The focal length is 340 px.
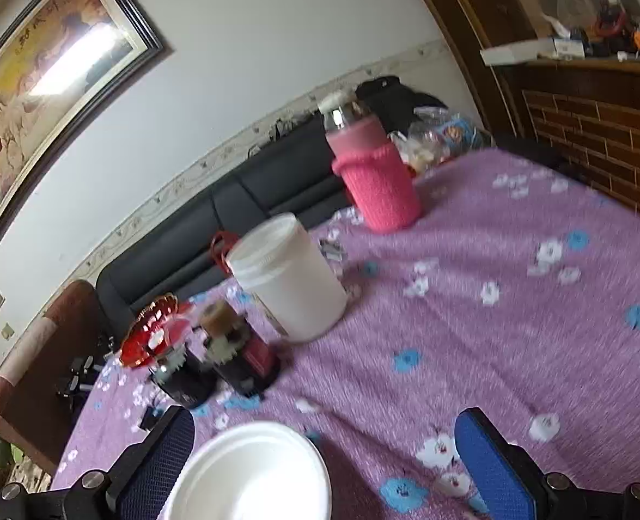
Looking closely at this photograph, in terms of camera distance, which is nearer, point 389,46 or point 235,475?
point 235,475

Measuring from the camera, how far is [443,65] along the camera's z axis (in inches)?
54.96

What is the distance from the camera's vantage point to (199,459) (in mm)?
205

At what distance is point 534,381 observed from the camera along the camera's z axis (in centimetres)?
17.5

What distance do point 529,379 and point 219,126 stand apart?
1.57 m

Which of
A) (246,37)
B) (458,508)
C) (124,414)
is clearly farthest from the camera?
(246,37)

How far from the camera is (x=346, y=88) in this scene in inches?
56.33

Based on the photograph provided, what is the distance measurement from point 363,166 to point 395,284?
14.5 cm

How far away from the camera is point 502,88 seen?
103.7 cm

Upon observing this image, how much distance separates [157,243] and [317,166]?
0.78 meters

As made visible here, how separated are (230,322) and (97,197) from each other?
1654 millimetres

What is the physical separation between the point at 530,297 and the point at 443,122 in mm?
914

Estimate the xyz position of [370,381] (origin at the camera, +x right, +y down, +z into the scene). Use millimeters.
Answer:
(40, 95, 249)

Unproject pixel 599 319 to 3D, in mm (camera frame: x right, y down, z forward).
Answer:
(200, 33, 174)

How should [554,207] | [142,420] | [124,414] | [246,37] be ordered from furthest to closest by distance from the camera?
1. [246,37]
2. [124,414]
3. [142,420]
4. [554,207]

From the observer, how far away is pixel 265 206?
1342mm

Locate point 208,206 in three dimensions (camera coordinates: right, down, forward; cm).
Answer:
(-47.2, -23.8, 136.6)

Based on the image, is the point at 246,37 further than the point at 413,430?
Yes

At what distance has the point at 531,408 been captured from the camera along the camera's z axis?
0.530 ft

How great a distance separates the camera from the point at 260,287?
30.3 cm

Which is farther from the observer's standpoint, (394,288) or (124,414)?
(124,414)

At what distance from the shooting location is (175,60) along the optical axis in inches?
50.18

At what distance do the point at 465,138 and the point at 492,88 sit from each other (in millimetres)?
553
